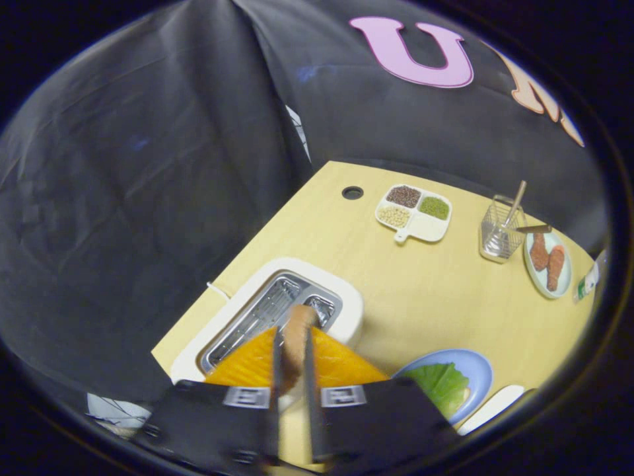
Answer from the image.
depth of the table located at (429, 290): 319 millimetres
the spot at pixel (292, 139) distance from viewpoint: 632 millimetres
viewer distance to the toaster located at (353, 311): 156 millimetres
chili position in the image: no chili in this image
the greens located at (439, 383) compared to the spot at pixel (319, 160), nearer: the greens located at (439, 383)
the spot at pixel (211, 312) observed depth: 348 millimetres
the white divided dish range from camera: 384 millimetres
